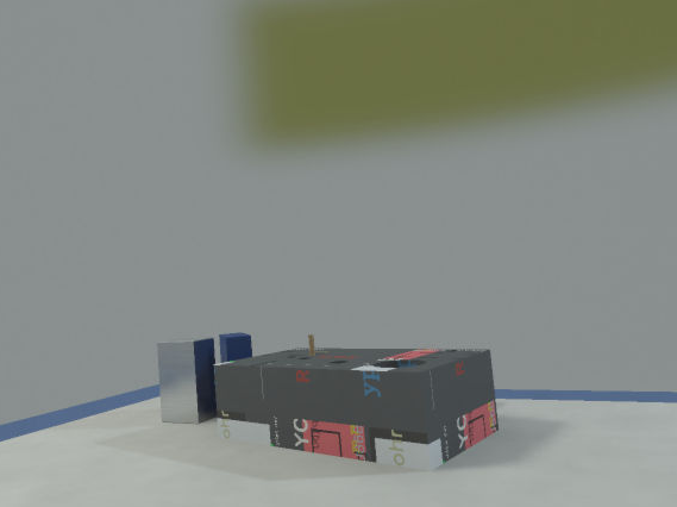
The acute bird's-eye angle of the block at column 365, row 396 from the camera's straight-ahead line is 54 deg.
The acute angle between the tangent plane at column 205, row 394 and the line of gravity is 0 deg.
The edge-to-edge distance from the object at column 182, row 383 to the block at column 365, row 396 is 5.9 centimeters.
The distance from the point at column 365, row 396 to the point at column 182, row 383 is 23.4 centimeters.
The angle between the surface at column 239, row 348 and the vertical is 0 deg.
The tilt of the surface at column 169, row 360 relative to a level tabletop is 90 deg.
